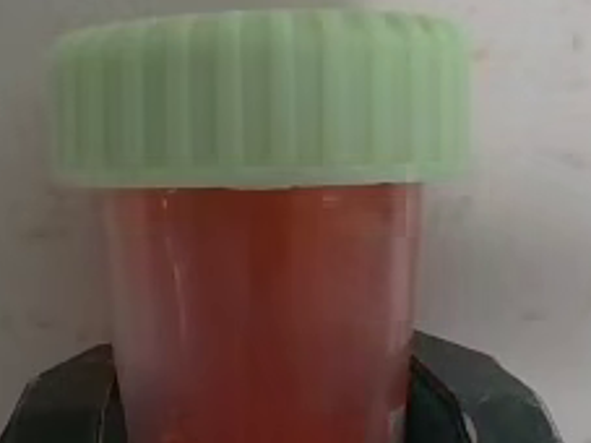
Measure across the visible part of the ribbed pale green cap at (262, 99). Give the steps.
True span ≈ 3.3 cm
Edge pixels: (45, 99), (469, 99)
Apparent span = 469 − 45 = 424 px
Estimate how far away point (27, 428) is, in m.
0.08
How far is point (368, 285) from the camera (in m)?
0.08
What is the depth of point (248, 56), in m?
0.07
